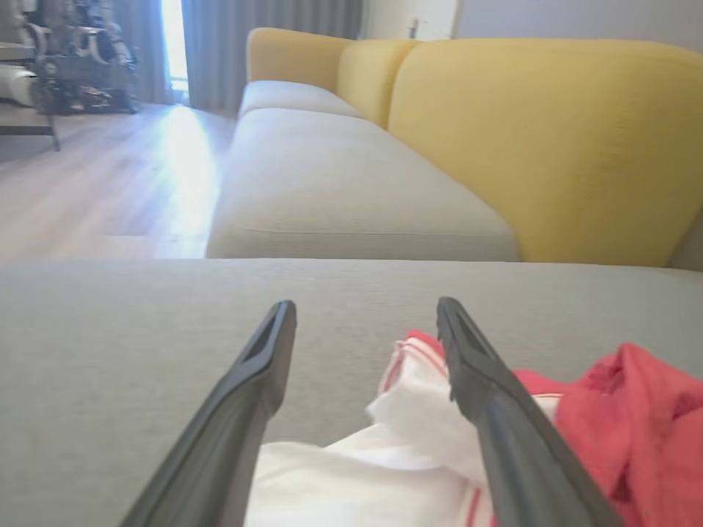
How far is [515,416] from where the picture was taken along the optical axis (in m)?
0.07

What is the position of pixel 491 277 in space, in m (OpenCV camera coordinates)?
(0.165, 0.016, 0.415)

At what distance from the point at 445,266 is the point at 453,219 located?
0.25 m

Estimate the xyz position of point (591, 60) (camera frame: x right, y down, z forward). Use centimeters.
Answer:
(42.1, -35.8, 61.0)

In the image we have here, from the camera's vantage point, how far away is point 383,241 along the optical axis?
23.46 inches

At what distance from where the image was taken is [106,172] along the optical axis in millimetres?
1637

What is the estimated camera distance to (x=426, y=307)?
1.107 feet

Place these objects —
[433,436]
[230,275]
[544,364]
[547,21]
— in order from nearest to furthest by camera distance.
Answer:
[433,436] < [544,364] < [230,275] < [547,21]

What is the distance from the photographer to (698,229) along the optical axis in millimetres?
668

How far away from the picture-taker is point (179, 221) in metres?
1.32

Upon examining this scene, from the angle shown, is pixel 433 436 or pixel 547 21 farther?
pixel 547 21

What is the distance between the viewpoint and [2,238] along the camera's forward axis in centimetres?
107.1

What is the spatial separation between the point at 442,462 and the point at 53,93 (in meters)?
3.38

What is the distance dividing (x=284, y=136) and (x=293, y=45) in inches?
77.24

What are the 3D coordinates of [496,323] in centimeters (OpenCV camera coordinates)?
(13.4, 5.5, 32.3)

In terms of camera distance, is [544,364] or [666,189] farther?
[666,189]

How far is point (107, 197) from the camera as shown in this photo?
140.6 centimetres

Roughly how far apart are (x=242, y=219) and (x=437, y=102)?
2.688ft

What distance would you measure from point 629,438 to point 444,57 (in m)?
1.21

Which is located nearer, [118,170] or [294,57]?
[118,170]

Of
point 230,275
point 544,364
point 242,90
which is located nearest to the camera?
point 544,364

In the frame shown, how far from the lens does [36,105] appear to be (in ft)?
8.24

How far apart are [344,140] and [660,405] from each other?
3.220ft
